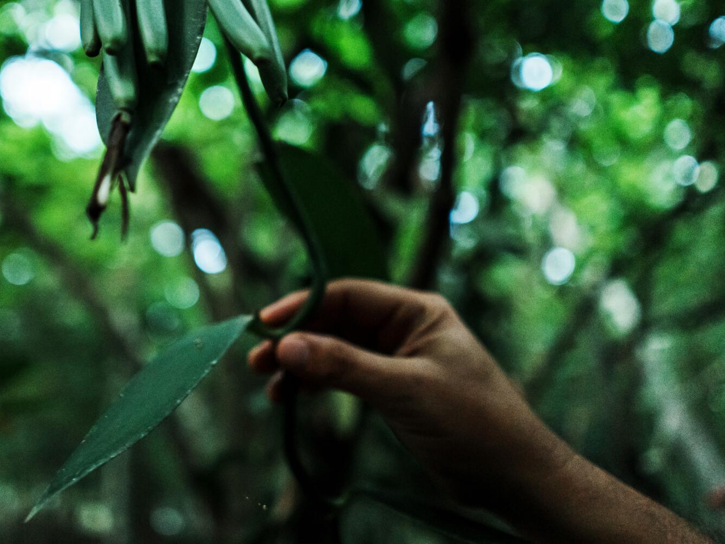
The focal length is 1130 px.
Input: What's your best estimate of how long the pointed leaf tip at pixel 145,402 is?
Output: around 6.6 inches
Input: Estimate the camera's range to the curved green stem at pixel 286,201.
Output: around 28.2 inches
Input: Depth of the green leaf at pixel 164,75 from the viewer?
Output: around 21.8 inches
